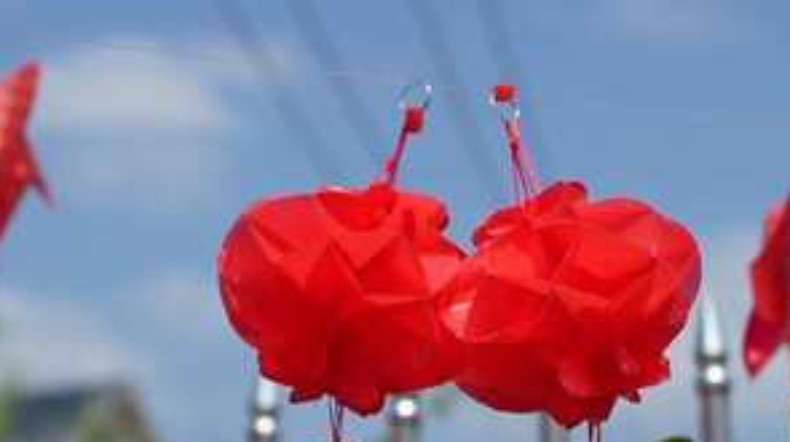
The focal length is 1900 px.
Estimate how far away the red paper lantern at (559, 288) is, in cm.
179.7
